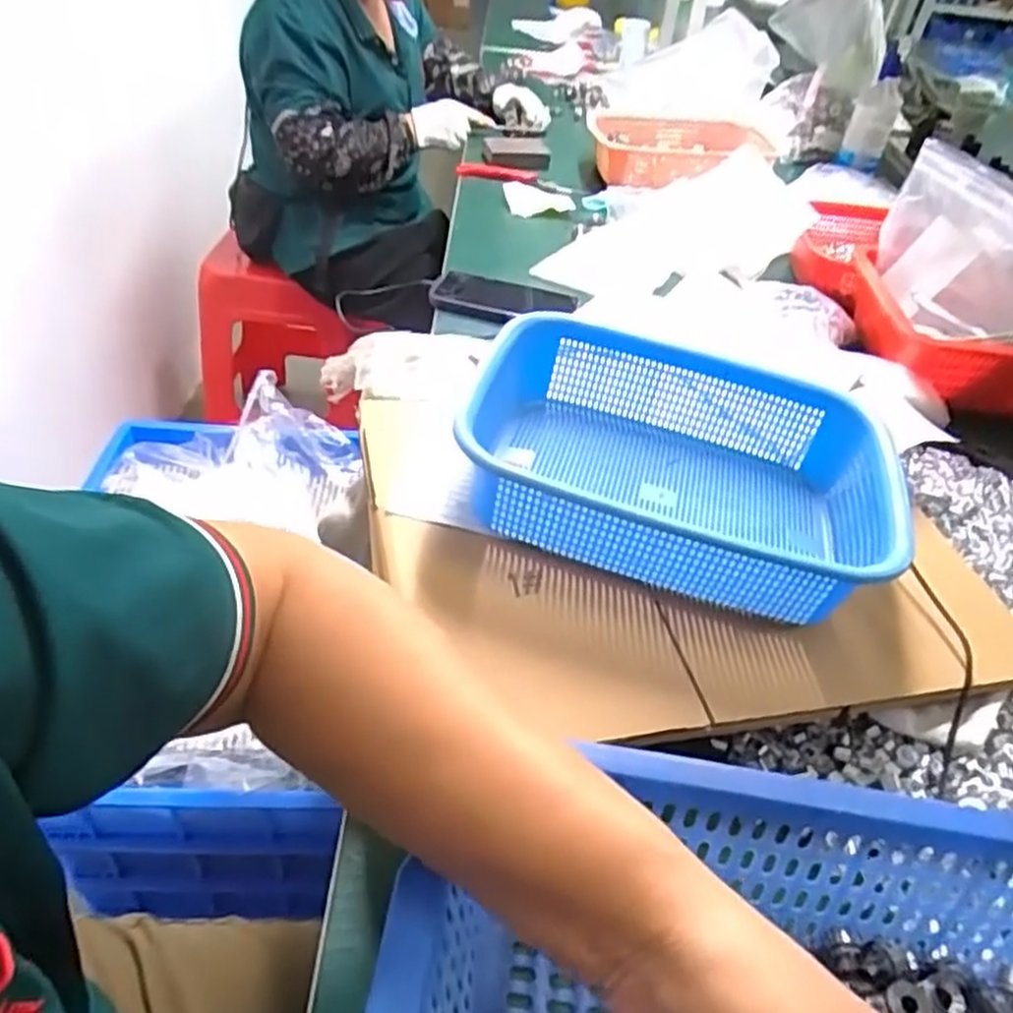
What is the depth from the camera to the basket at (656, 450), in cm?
53.2
